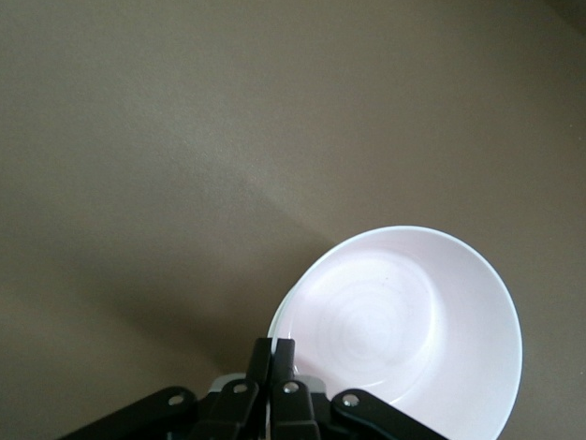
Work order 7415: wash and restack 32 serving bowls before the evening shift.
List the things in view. A white bowl, a black gripper and a plain brownish-grey surface are in view.
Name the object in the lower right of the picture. It is a round white bowl, possibly with a slight pink tint.
what is distance between point 380,416 and point 558,40
(in centimetres) Approximately 34.1 centimeters
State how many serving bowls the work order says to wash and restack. The work order says to wash and restack 32 serving bowls.
How far is the pink bowl near 416,322 from where the picture was taken? (in centimetres) Approximately 20.1 centimeters
how far is point 222,335 from the pink bowl near 416,322 in real life
(in centimetres) Approximately 12.7 centimeters
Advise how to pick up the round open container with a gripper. Pinch its rim gently and lift slowly.
